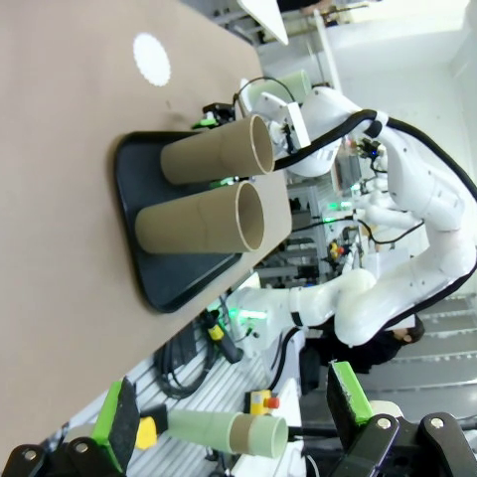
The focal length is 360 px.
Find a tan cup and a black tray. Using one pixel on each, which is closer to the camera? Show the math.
Tan cup: at (236, 149), depth ~ 47.8 cm
Black tray: at (169, 278), depth ~ 53.9 cm
Compare the depths: 47.8 < 53.9
Closer to the camera: tan cup
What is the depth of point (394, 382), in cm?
349.5
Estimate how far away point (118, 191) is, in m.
0.450
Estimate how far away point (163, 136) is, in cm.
54.6
